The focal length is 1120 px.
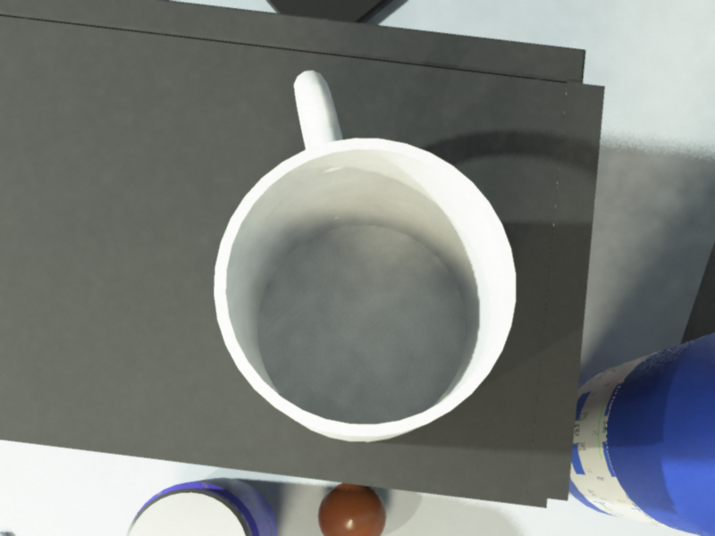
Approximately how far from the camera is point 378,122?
43.0cm

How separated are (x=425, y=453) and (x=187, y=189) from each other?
0.13 metres

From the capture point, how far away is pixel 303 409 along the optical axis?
40.8cm

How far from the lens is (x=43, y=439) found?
1.344ft

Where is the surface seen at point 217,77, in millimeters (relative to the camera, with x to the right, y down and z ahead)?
(-54, -74, 433)

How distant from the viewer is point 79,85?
1.418 ft

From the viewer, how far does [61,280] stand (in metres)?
0.42

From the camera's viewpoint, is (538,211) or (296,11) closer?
(538,211)

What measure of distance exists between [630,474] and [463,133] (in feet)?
0.57

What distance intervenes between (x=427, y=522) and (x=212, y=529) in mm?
182

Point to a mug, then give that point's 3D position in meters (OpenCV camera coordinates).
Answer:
(363, 281), at (0.002, 0.005, 0.416)

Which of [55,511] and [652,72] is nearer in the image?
[55,511]

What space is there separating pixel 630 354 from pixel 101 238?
0.38 meters

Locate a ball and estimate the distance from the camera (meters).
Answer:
(351, 512), 0.630 meters

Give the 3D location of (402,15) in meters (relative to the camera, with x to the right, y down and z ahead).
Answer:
(0.029, -0.163, 0.721)

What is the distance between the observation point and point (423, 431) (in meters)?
0.41

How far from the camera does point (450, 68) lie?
0.44 metres

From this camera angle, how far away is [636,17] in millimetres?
722
